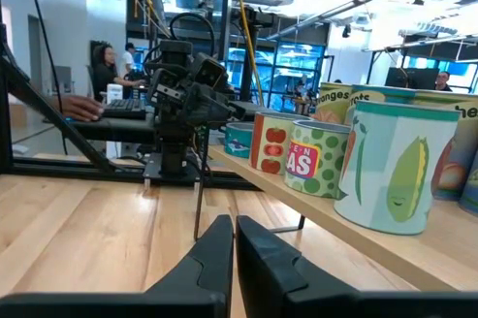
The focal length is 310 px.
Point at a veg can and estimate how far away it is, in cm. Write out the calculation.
Location: (401, 133)
Opposite edges: (376, 230), (409, 106)
Span in pixels = sqrt((409 - 376)^2 + (230 - 106)^2) = 128 px
True span: about 8.5 cm
Depth = focal length * true span / span in pixels = 310 * 8.5 / 128 = 20.6 cm
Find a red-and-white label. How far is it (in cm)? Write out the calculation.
Location: (302, 156)
Opposite edges: (298, 177), (306, 145)
Span in pixels = sqrt((306 - 298)^2 + (177 - 145)^2) = 33 px
True span: about 3.0 cm
Depth = focal length * true span / span in pixels = 310 * 3.0 / 33 = 28.2 cm
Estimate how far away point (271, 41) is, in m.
4.806
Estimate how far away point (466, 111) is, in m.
0.281
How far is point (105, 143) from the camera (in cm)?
101.4
